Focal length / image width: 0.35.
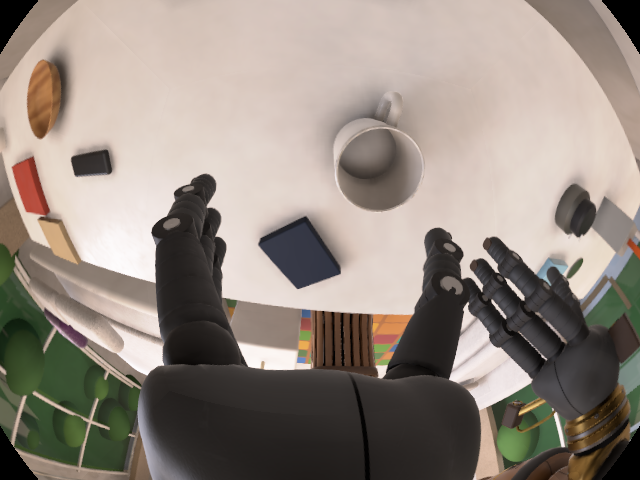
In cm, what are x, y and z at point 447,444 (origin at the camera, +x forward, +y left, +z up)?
(2.3, -2.3, -3.7)

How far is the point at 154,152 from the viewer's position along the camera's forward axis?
26.5 cm

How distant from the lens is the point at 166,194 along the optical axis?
12.19 inches

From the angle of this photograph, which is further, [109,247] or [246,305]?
[246,305]

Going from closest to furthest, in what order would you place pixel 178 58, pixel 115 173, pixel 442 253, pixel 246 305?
pixel 442 253 → pixel 178 58 → pixel 115 173 → pixel 246 305

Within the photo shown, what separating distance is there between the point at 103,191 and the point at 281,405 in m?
0.532

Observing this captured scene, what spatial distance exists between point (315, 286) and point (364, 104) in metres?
0.328

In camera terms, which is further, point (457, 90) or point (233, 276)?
point (233, 276)

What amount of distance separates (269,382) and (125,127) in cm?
42.3

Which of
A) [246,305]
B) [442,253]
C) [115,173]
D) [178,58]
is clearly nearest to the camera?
[442,253]

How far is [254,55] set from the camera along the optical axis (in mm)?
197

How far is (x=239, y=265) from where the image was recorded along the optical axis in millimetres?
400

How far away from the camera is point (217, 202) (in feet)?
1.053

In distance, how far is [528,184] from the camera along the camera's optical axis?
0.905ft

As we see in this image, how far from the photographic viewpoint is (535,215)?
312mm

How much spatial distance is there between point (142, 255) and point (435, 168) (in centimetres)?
60.0

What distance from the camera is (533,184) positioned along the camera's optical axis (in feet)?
0.899

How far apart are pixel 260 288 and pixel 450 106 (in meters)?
0.458

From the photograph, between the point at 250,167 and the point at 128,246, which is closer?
the point at 250,167

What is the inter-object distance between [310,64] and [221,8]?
15.0 cm

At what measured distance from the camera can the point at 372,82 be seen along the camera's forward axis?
218mm

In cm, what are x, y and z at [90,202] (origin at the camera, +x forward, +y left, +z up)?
(30.9, 52.4, 8.6)

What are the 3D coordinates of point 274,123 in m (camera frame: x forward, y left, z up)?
(0.253, 0.058, 0.148)
